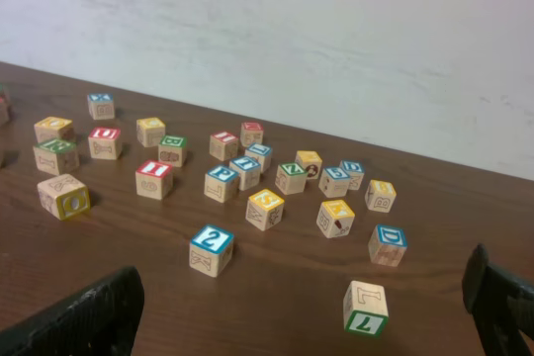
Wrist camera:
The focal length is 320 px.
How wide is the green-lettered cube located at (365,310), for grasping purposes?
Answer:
3.7 centimetres
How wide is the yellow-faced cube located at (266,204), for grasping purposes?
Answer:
4.6 centimetres
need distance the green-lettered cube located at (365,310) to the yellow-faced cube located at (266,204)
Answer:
14.8 centimetres
